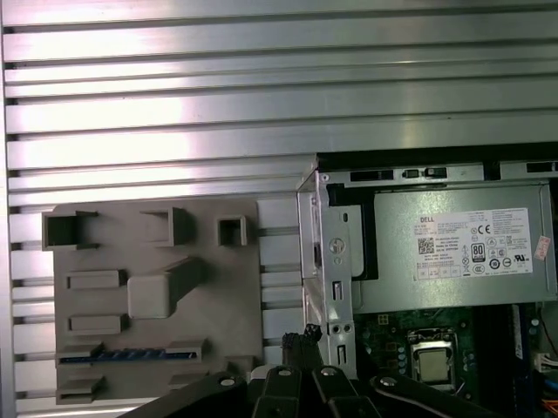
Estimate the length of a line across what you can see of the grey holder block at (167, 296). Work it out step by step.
Real span ≈ 3.1 cm
Edges: (158, 270), (173, 312)
Span in pixels = √((173 − 158)² + (312 − 270)²) = 45 px
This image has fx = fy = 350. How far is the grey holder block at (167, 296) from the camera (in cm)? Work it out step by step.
Depth = focal length × real span / span in pixels = 350 × 3.1 / 45 = 24.1 cm
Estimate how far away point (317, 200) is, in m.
0.21
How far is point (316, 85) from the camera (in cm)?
38.3
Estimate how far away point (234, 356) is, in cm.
36.4
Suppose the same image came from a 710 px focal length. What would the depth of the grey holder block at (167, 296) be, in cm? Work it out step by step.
Depth = focal length × real span / span in pixels = 710 × 3.1 / 45 = 48.9 cm
